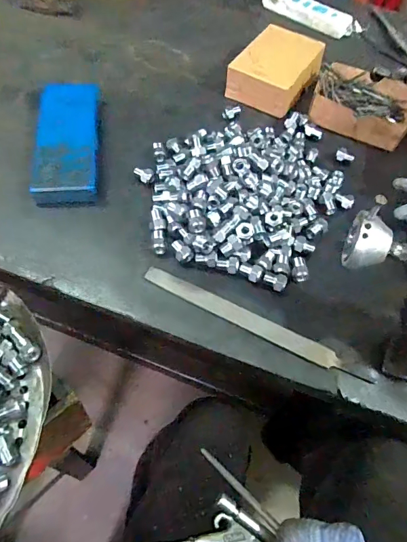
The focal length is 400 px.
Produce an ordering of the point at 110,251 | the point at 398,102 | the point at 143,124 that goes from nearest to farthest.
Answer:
the point at 110,251, the point at 143,124, the point at 398,102

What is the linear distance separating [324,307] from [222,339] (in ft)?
0.44

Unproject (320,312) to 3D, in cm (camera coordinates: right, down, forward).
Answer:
(14.7, 5.2, 49.8)

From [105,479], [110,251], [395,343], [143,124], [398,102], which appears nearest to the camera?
[395,343]

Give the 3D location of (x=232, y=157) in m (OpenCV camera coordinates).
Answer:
(0.040, -0.159, 0.561)

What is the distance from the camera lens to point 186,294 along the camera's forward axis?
51.7 centimetres

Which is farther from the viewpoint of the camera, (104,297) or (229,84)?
(229,84)

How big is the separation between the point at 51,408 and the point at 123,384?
0.56 metres

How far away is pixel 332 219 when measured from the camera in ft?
1.92

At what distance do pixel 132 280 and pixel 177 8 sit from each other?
732 mm

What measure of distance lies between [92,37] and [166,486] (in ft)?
2.74

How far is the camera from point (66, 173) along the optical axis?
58.2cm

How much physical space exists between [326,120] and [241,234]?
0.33 meters

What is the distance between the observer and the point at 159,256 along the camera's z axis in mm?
536

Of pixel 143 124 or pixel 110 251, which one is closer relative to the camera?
pixel 110 251

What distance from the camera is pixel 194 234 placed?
52.9 cm

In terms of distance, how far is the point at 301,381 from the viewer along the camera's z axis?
1.538 ft

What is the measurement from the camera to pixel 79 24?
83.8cm

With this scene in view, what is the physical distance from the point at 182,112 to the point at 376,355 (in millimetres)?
508

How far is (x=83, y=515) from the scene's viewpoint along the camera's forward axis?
86.4 centimetres

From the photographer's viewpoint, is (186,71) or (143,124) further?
(186,71)

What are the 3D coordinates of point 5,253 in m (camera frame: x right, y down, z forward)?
(-0.268, -0.023, 0.539)

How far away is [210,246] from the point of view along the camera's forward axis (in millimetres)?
519
